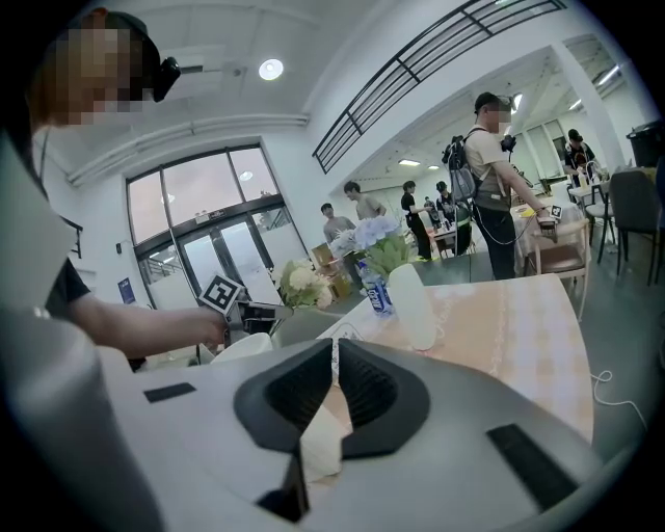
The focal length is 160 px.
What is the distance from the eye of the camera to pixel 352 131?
9.552 ft

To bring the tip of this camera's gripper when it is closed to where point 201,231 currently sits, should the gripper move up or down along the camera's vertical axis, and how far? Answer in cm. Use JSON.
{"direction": "up", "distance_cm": 66.5}

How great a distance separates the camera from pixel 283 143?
364.2cm

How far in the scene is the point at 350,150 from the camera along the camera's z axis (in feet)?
10.01

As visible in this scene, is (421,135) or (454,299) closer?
(454,299)

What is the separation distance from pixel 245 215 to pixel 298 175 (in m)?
1.72

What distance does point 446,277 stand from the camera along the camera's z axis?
2046 millimetres

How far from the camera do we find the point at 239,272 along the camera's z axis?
118.19 inches

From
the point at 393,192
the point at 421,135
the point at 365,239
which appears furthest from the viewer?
the point at 393,192

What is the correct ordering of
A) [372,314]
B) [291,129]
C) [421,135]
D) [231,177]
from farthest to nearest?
[291,129] → [231,177] → [421,135] → [372,314]

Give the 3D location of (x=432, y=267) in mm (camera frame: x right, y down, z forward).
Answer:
(1832, 131, 2638)

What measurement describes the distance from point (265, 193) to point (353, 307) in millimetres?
3369

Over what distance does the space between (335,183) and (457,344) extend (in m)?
4.18

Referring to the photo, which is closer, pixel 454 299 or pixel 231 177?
pixel 454 299

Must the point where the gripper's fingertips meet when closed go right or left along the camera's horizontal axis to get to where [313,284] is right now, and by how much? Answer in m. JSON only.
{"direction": "left", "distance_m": 0.039}

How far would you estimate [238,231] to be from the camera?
10.218ft

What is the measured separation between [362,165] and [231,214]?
309.8 centimetres

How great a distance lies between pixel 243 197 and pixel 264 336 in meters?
4.03

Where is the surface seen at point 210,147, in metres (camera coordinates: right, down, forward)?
(-3.079, -2.825, 2.765)

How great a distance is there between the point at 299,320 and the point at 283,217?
3356 millimetres

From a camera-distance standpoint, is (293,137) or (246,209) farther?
(293,137)

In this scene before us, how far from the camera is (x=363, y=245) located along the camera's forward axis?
316mm

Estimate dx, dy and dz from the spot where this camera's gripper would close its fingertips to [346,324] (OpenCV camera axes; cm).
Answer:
(3.7, 10.6, 26.4)

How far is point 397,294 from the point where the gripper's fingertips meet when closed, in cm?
23.6

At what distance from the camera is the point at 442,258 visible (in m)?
2.77

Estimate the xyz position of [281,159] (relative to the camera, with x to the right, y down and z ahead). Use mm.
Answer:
(-1390, -2641, 3567)

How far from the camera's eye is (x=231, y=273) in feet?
9.54
